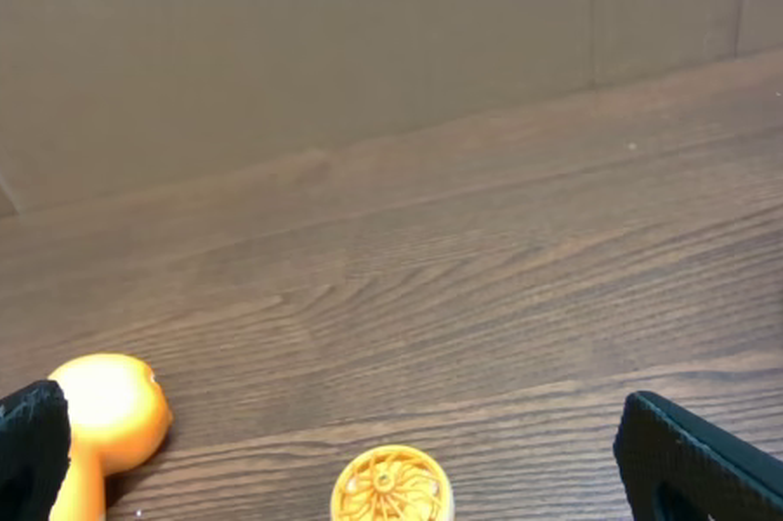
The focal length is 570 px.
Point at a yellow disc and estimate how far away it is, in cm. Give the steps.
Pixel: (393, 483)
Edge pixels: (335, 482), (448, 482)
Apparent size = 448 - 335 = 113 px
Actual size: about 4.8 cm
Distance from the camera = focal length * actual size / apparent size = 570 * 4.8 / 113 = 24.2 cm
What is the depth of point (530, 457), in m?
0.259
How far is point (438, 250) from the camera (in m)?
0.409
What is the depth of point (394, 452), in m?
0.250
